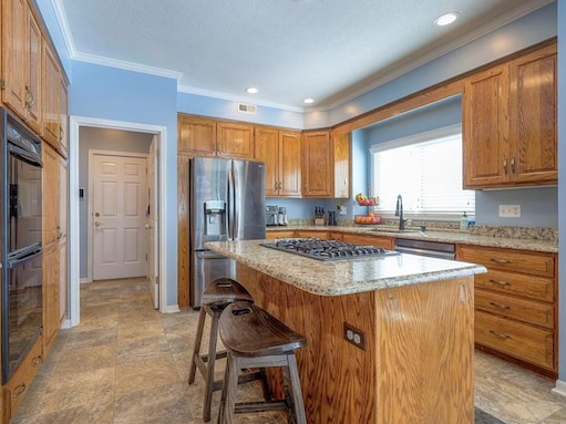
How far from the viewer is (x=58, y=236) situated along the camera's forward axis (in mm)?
2428

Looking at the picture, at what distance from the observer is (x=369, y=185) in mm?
4646

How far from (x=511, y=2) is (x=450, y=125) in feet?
4.06

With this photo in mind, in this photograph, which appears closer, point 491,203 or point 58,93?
point 58,93

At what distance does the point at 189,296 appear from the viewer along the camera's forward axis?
3.59 meters

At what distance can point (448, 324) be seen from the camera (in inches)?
53.8

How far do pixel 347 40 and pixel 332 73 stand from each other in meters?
0.71

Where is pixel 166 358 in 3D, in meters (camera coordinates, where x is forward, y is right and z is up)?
(2.35, -0.90, -1.12)

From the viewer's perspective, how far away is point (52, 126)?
7.11ft

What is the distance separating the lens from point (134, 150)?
194 inches

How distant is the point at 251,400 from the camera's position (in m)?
1.86

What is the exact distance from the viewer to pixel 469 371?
1.43m

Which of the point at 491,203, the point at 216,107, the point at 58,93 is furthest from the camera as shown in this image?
the point at 216,107

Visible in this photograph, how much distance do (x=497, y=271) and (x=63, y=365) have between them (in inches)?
128

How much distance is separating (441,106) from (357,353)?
10.7ft

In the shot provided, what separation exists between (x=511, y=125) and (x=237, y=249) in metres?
2.36

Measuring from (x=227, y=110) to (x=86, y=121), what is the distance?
1.75 metres

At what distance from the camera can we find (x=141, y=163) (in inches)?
197

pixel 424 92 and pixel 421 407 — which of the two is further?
pixel 424 92

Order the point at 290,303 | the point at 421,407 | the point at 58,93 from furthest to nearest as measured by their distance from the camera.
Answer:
the point at 58,93, the point at 290,303, the point at 421,407

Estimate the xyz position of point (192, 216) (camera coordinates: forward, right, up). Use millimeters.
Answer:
(3556, -1071, -49)

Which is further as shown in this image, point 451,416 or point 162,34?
point 162,34

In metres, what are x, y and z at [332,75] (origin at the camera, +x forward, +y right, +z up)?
(3.64, 0.57, 1.59)
